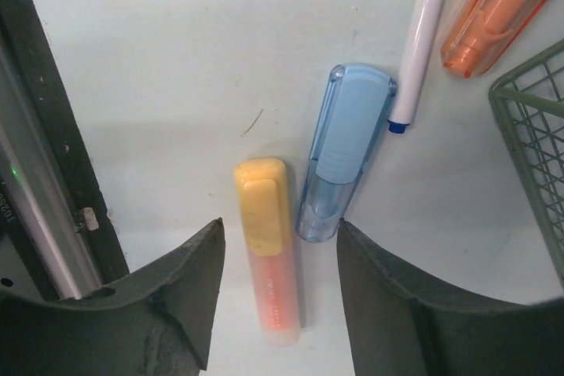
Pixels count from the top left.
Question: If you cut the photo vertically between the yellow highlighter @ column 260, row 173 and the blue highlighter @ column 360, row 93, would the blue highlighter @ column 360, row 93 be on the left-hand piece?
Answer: No

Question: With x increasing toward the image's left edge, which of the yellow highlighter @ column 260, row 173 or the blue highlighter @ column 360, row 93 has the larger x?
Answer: The yellow highlighter

